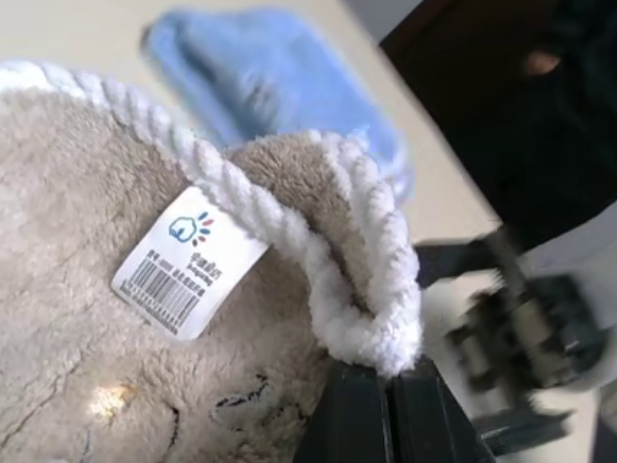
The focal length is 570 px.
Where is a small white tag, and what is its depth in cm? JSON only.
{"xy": [190, 261], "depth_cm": 13.9}
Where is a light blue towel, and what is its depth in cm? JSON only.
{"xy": [255, 73], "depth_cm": 32.4}
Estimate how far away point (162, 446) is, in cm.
13.2
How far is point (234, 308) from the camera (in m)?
0.142
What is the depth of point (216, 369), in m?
0.137
